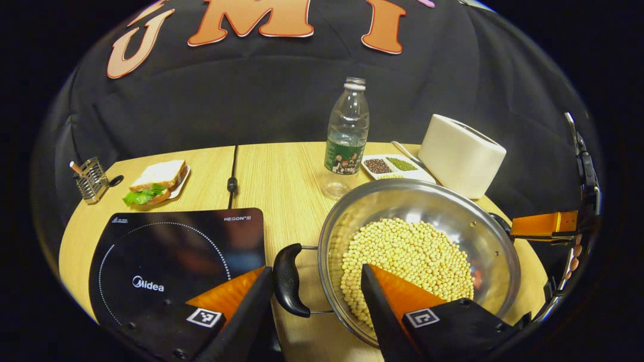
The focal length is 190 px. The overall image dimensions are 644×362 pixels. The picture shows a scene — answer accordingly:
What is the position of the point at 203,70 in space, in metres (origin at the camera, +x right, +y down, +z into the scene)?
(-0.343, -0.377, 0.387)

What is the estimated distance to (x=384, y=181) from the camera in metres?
0.26

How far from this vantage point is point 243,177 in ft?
1.19

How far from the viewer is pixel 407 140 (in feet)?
2.41

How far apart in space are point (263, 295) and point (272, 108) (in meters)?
0.56

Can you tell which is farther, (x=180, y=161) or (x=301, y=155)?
(x=301, y=155)

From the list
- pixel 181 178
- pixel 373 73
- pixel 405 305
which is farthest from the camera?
pixel 373 73

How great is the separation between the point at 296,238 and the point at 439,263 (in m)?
0.21

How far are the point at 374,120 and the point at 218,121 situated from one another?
531mm

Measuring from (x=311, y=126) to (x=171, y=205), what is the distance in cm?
47.6

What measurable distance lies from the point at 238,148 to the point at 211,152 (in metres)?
0.08

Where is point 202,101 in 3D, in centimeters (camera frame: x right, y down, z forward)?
(-36.0, -28.1, 44.8)

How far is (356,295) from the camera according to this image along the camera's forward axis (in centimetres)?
16.2

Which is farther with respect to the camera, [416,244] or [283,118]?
[283,118]

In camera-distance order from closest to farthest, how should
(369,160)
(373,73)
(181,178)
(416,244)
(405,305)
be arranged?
(405,305), (416,244), (181,178), (369,160), (373,73)

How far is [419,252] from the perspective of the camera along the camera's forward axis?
0.735 feet

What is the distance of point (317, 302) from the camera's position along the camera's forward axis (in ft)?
0.57

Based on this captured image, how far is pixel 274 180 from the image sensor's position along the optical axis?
1.201ft

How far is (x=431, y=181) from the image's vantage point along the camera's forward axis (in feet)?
1.28

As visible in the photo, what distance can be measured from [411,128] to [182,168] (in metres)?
0.80

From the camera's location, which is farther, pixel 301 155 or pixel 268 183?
pixel 301 155

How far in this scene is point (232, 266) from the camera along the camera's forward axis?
0.15 metres

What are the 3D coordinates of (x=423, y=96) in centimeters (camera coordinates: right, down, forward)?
(40.7, -38.6, 61.1)
